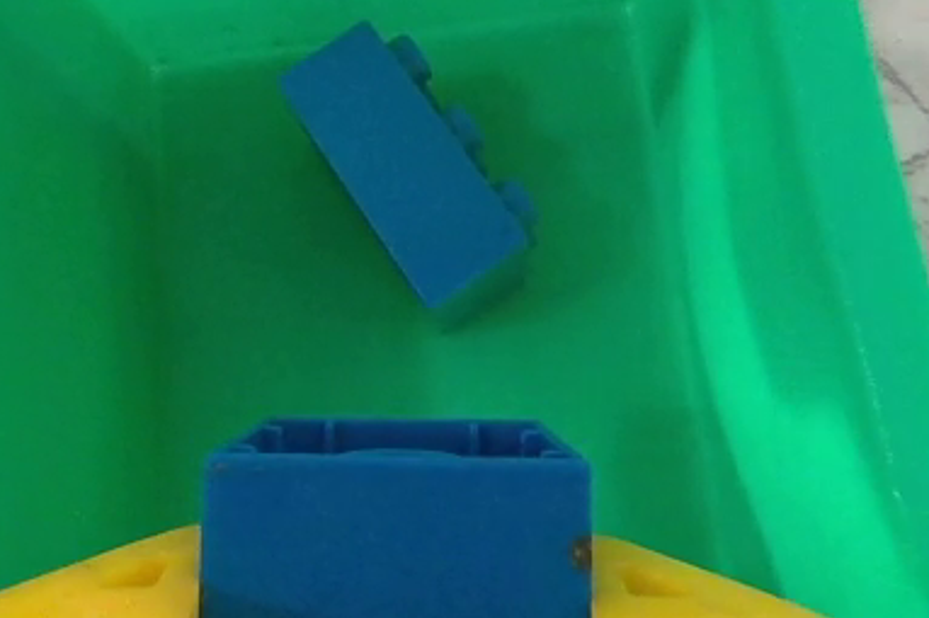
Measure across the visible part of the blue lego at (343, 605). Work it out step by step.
Physical span ≈ 3.0 cm
Opposite edges: (202, 605), (590, 605)
Apparent span = 590 − 202 = 388 px
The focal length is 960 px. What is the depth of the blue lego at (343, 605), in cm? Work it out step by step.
Distance = focal length × physical span ÷ apparent span = 960 × 3.0 ÷ 388 = 7.4 cm
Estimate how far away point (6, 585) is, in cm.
11.9
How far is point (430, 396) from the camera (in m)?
0.177
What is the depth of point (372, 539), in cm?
7.2
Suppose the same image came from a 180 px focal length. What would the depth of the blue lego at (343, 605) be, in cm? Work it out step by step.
Distance = focal length × physical span ÷ apparent span = 180 × 3.0 ÷ 388 = 1.4 cm
